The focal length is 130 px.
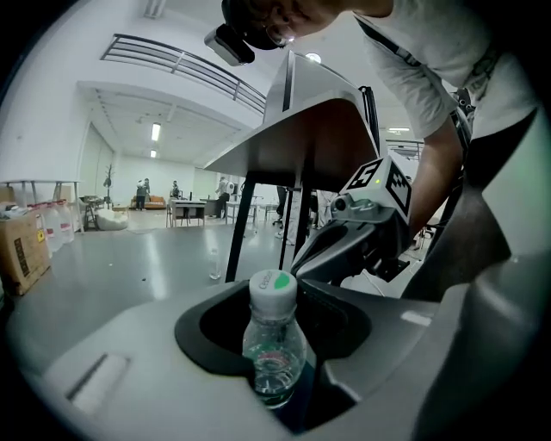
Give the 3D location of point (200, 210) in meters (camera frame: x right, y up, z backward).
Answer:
(-1.474, 0.151, -2.480)

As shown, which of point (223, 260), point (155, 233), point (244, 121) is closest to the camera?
point (223, 260)

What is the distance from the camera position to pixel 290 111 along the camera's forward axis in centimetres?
16.5

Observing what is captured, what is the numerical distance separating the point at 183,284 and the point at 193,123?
12.526 ft

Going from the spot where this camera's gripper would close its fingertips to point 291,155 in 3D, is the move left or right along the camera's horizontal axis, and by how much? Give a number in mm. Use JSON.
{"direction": "right", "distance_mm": 44}

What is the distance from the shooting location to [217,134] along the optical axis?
3387 mm

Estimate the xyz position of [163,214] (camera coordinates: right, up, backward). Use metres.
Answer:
(-4.381, 0.121, -4.356)

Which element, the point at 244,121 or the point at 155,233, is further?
the point at 244,121

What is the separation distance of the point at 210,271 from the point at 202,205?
1898mm

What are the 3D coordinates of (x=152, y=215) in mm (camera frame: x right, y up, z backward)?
(-4502, 81, -3910)

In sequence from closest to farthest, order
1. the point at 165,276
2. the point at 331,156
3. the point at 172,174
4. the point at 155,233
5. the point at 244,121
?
1. the point at 331,156
2. the point at 165,276
3. the point at 155,233
4. the point at 244,121
5. the point at 172,174

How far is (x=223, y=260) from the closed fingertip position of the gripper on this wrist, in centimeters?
125.8

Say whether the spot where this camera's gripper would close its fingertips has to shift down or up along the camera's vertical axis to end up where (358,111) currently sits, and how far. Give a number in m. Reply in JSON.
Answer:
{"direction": "up", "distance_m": 0.191}

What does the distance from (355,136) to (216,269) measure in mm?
1002

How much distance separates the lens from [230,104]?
2249 mm

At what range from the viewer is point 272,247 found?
174.6cm

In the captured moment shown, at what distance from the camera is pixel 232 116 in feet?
7.768

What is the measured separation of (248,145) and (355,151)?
0.812 feet

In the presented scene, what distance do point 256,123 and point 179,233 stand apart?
310.1cm

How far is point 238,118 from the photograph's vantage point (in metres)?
2.498

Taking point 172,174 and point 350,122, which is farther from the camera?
point 172,174

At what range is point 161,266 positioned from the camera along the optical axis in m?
0.888

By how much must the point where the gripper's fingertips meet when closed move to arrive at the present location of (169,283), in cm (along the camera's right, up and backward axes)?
(-72.5, -40.9, -60.2)

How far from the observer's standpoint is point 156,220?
11.181ft

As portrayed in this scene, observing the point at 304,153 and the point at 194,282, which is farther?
the point at 194,282

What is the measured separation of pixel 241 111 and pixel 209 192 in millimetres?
4887

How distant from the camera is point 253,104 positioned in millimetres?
2890
